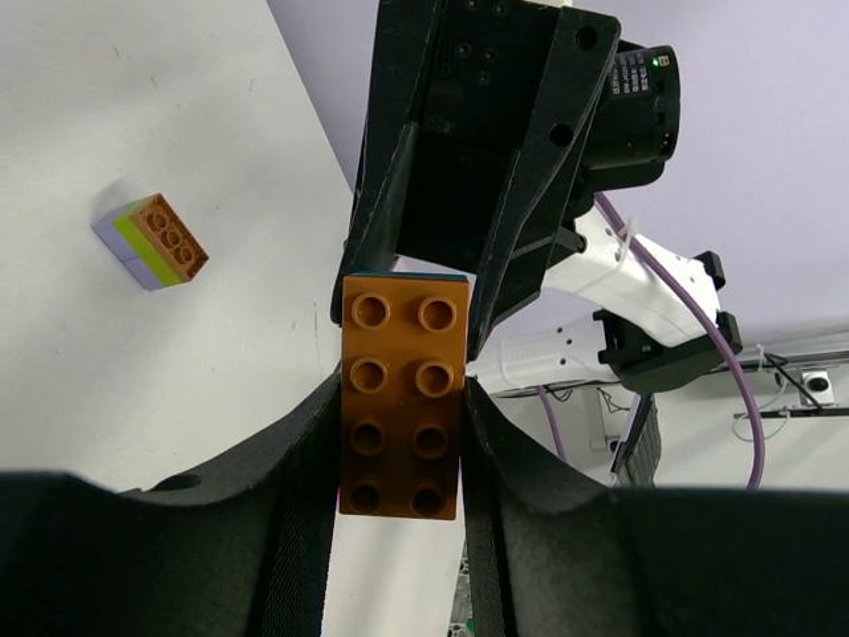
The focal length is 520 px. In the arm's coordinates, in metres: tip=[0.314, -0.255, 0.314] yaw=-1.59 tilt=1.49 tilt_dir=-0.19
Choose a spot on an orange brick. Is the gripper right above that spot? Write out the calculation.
Orange brick: at (405, 324)
Where the gripper would land: left of the picture
Error right in the picture ≈ -0.025 m (as if seen from straight overhead; perspective puts the point's pixel right of the landing spot)
Error up in the picture ≈ 0.004 m
Picture right, in the arm's axes = (cos(yaw), sin(yaw)) = (cos(-1.59), sin(-1.59)) = (-0.019, -1.000)
Picture up, in the arm's axes = (-sin(yaw), cos(yaw)) = (1.000, -0.019)
Move = error right · picture right + error up · picture up = -0.025 · (-0.019, -1.000) + 0.004 · (1.000, -0.019) = (0.004, 0.025) m
Target = tip + move = (0.314, -0.255) + (0.004, 0.025) = (0.318, -0.230) m
Distance to move = √(0.004² + 0.025²) = 0.025 m
Lined up (within 0.02 m)? 0.025 ≥ 0.02, so no
